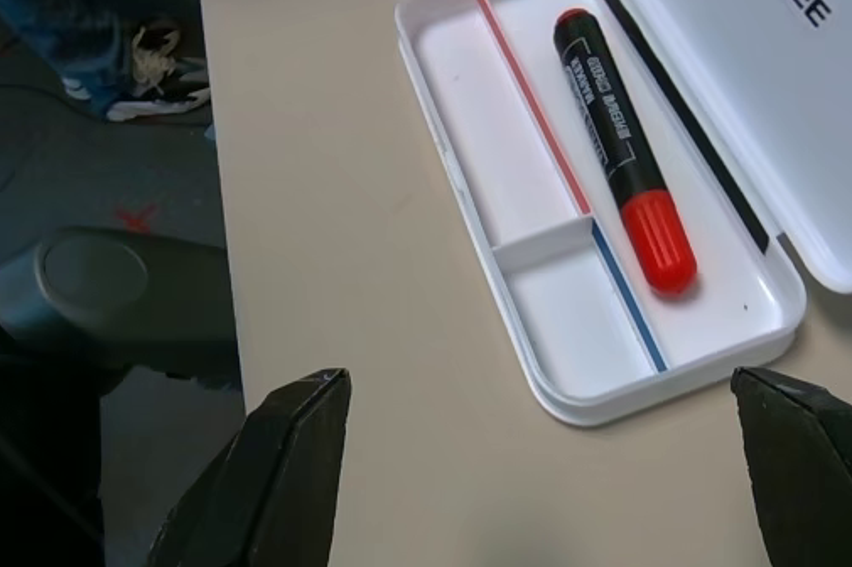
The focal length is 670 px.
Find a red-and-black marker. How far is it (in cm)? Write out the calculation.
Position in the image: (648, 211)
Opposite edges: (600, 162), (647, 143)
Apparent size = √((647 - 600)² + (162 - 143)²) = 51 px
Real size ≈ 1.7 cm
Distance from the camera = focal length × real size / apparent size = 670 × 1.7 / 51 = 22.3 cm
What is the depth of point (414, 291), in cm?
23.2
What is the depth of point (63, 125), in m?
1.382
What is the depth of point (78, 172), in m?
1.318
